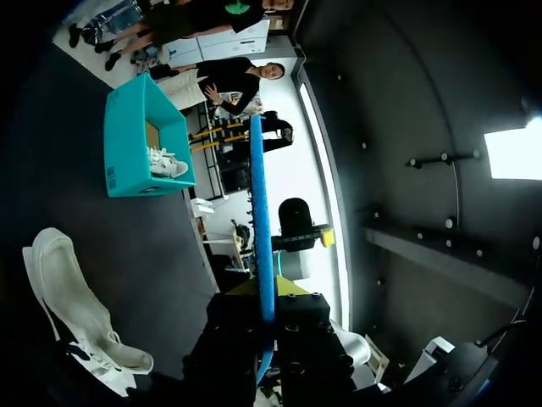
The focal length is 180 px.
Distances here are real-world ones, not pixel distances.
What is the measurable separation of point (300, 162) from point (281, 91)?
160.2 centimetres

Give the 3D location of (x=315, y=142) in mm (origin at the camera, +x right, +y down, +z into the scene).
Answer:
(876, -1246, 3165)

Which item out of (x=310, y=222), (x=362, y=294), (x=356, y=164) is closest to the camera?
(x=310, y=222)

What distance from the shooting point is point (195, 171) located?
2.954 metres

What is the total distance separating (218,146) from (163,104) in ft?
7.690

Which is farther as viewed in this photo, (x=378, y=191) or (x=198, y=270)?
(x=378, y=191)

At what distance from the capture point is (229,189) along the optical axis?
2719 millimetres

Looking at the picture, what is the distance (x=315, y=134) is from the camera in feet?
9.941

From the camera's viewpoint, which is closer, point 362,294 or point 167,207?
point 167,207

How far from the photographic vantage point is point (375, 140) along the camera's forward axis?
252.9cm

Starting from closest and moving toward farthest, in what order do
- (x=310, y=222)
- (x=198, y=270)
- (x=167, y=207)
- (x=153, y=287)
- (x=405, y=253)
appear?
(x=310, y=222)
(x=153, y=287)
(x=167, y=207)
(x=198, y=270)
(x=405, y=253)

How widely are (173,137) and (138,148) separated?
0.390 m

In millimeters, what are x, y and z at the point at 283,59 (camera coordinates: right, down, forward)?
(263, -2788, 2518)

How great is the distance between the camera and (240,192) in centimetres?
309.4

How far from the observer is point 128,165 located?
0.292 m

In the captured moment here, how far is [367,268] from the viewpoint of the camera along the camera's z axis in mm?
3183

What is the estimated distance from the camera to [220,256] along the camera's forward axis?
2964 mm

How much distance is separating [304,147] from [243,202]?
5.065 ft

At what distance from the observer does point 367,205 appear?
309.0 centimetres

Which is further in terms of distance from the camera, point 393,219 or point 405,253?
point 393,219

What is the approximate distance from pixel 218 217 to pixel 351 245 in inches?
101.01

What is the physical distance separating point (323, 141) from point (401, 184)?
4.980 ft

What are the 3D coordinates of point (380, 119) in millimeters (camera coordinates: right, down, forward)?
(1795, -1414, 2224)
